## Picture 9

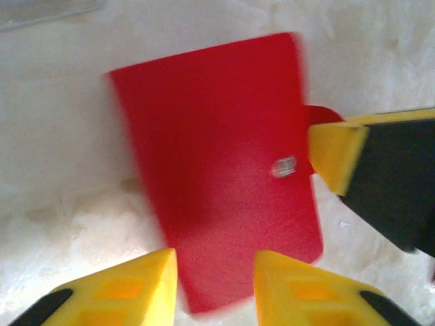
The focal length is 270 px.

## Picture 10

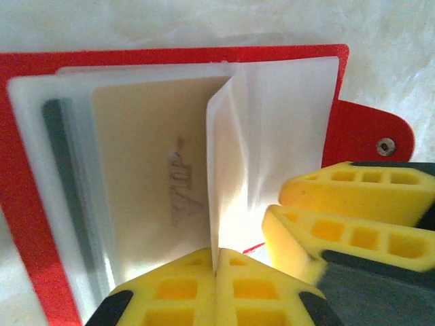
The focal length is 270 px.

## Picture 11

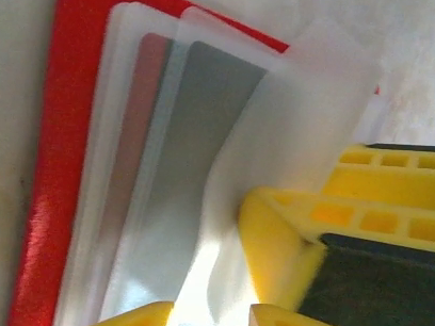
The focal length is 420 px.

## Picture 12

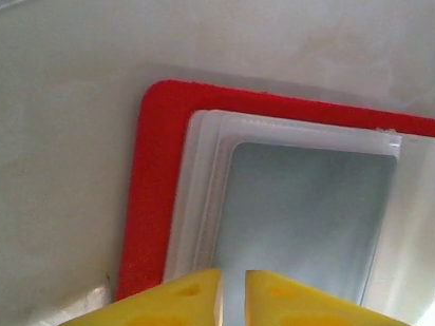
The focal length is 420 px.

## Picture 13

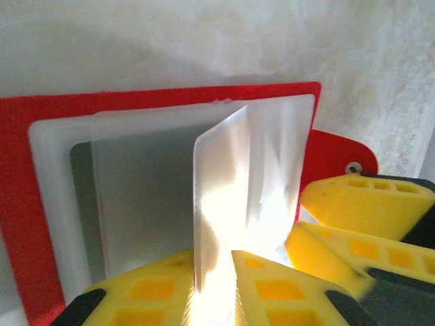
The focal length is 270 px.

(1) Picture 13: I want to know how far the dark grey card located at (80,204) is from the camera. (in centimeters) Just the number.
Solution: 7.8
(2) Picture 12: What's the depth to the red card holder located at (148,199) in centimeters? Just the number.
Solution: 9.5
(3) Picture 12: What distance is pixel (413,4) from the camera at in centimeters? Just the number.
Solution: 12.3
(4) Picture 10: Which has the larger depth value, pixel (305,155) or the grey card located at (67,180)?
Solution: pixel (305,155)
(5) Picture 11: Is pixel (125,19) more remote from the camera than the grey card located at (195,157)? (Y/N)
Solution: N.
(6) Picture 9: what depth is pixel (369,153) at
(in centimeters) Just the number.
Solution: 10.9
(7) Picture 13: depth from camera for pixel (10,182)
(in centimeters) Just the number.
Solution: 6.6
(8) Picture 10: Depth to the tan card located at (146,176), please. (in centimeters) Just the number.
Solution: 10.0
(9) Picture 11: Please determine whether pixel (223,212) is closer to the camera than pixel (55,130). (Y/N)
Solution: N.
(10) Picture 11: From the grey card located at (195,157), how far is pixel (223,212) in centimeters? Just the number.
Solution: 2.3
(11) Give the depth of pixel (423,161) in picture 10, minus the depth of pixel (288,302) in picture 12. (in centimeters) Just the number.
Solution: 22.2
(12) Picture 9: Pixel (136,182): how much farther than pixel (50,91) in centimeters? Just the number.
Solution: 2.3
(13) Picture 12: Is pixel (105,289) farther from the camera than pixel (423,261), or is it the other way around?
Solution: pixel (423,261)
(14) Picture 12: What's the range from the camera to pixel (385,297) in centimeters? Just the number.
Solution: 14.5
